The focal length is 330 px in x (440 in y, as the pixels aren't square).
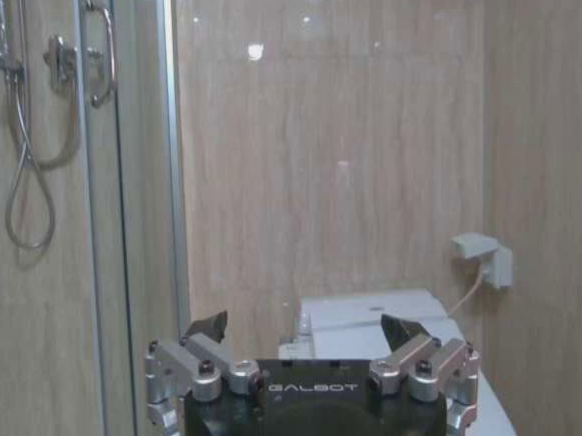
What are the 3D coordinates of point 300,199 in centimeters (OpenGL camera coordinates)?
(3.4, 5.1, -117.7)

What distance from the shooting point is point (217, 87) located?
1.162m

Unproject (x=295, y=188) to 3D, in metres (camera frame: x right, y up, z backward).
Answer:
(0.016, 0.081, -1.176)

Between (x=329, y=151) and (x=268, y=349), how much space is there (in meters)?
0.585

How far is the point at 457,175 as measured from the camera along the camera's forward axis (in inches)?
47.67

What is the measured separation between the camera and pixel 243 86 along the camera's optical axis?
1169mm

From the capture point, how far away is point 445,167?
120.9 cm

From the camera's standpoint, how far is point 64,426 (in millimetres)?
1108

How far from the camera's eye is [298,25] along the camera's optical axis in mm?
1120

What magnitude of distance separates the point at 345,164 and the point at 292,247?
30.2cm

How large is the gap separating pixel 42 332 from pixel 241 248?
722 millimetres

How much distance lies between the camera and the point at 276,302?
1.166m

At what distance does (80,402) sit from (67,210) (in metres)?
0.503

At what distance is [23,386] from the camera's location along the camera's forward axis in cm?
111.1

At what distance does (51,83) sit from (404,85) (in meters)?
1.244

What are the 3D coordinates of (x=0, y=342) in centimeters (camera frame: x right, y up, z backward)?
(-100.2, -32.3, -110.7)

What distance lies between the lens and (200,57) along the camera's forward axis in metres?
1.116

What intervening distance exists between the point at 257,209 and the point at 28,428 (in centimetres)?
97.2
